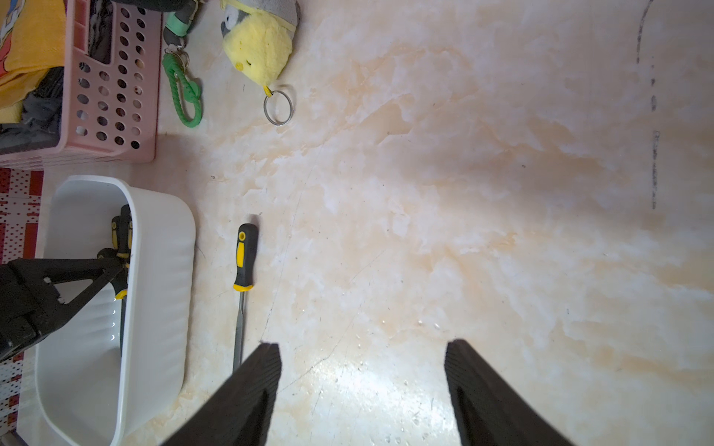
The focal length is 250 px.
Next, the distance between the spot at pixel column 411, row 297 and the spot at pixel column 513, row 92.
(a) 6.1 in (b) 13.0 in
a
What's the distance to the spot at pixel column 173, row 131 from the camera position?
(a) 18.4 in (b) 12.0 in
b
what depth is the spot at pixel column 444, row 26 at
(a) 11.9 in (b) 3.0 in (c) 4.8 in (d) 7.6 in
d
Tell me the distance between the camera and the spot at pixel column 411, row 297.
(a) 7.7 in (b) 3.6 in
a
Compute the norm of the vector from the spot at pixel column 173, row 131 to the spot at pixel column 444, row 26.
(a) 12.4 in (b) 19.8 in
a
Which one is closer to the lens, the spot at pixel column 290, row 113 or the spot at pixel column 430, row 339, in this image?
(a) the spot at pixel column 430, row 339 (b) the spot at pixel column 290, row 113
a
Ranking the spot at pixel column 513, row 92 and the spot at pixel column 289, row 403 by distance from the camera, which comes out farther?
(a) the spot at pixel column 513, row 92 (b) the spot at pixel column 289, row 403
b
